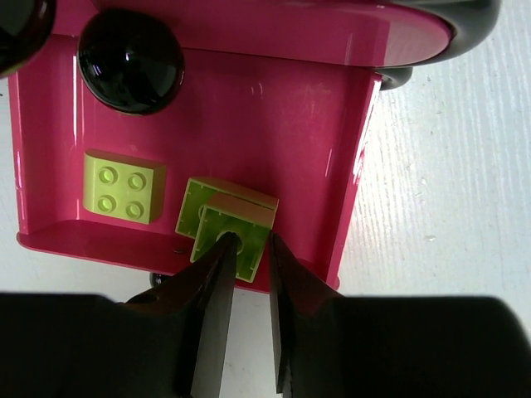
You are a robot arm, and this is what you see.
teleop here, will the studded lime brick at (123, 186) fit between the pads at 0.8 inches open? Yes or no? no
